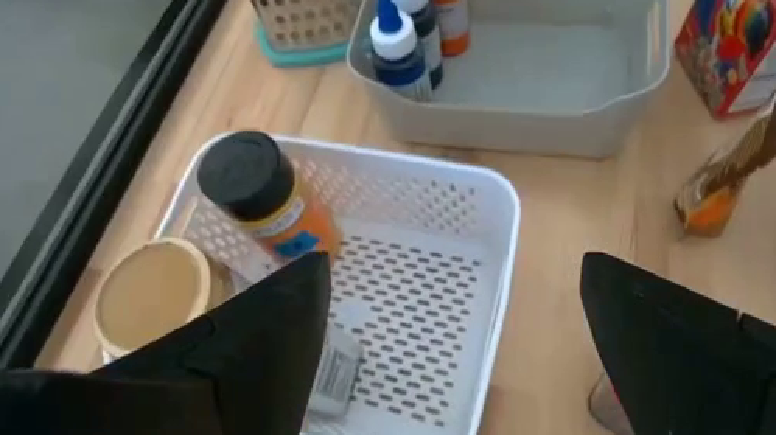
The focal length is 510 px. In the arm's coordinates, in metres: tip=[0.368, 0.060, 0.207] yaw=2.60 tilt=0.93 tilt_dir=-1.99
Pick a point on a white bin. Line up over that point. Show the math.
White bin: pixel (555, 76)
Going straight down, the gripper lands at: (492, 422)
Offset right in the picture ≈ 0.070 m
Offset up in the picture ≈ 0.243 m
Picture right, in the arm's axes = (cos(yaw), sin(yaw)) = (cos(2.60), sin(2.60)) = (-0.857, 0.516)
Picture up, in the arm's axes = (-sin(yaw), cos(yaw)) = (-0.516, -0.857)
Move = offset right * picture right + offset up * picture up = 0.070 * (-0.857, 0.516) + 0.243 * (-0.516, -0.857) = (-0.185, -0.172) m
Target = tip + move = (0.368, 0.060) + (-0.185, -0.172) = (0.183, -0.112) m
Distance to move = sqrt((-0.185)^2 + (-0.172)^2) = 0.253 m
Lined up to begin with (within 0.02 m)? 0.253 >= 0.02, so no
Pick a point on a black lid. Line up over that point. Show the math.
Black lid: pixel (244, 168)
Going straight down, the gripper lands at: (492, 422)
Offset right in the picture ≈ -0.113 m
Offset up in the picture ≈ 0.106 m
Picture right, in the arm's axes = (cos(yaw), sin(yaw)) = (cos(2.60), sin(2.60)) = (-0.857, 0.516)
Picture up, in the arm's axes = (-sin(yaw), cos(yaw)) = (-0.516, -0.857)
Move = offset right * picture right + offset up * picture up = -0.113 * (-0.857, 0.516) + 0.106 * (-0.516, -0.857) = (0.042, -0.149) m
Target = tip + move = (0.368, 0.060) + (0.042, -0.149) = (0.410, -0.089) m
Distance to move = sqrt(0.042^2 + (-0.149)^2) = 0.155 m
Lined up to begin with (within 0.02 m)? 0.155 >= 0.02, so no
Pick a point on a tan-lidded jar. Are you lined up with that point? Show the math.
Tan-lidded jar: pixel (165, 285)
Going straight down, the gripper lands at: (492, 422)
Offset right in the picture ≈ -0.141 m
Offset up in the picture ≈ 0.045 m
Picture right, in the arm's axes = (cos(yaw), sin(yaw)) = (cos(2.60), sin(2.60)) = (-0.857, 0.516)
Picture up, in the arm's axes = (-sin(yaw), cos(yaw)) = (-0.516, -0.857)
Move = offset right * picture right + offset up * picture up = -0.141 * (-0.857, 0.516) + 0.045 * (-0.516, -0.857) = (0.098, -0.111) m
Target = tip + move = (0.368, 0.060) + (0.098, -0.111) = (0.466, -0.051) m
Distance to move = sqrt(0.098^2 + (-0.111)^2) = 0.148 m
Lined up (within 0.02 m)? 0.148 >= 0.02, so no
